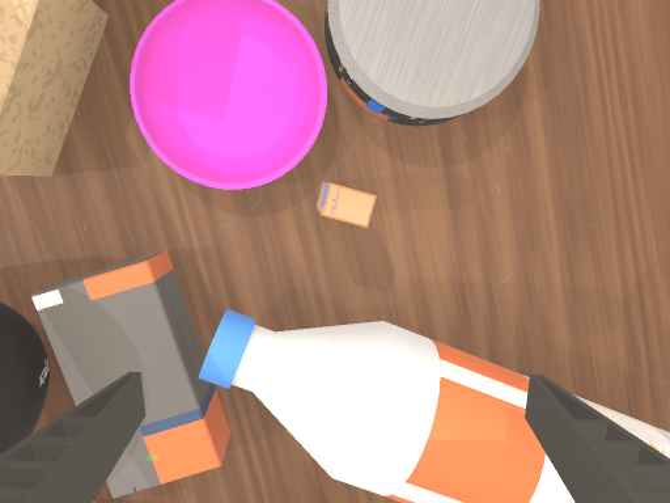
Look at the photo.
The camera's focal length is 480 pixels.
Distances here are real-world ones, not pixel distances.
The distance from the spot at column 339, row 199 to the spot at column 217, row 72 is 91 mm.
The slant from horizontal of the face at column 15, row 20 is 0 deg.
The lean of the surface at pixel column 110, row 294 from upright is 90 deg.
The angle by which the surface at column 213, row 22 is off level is 40 deg.
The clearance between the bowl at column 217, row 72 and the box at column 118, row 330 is 37 mm.
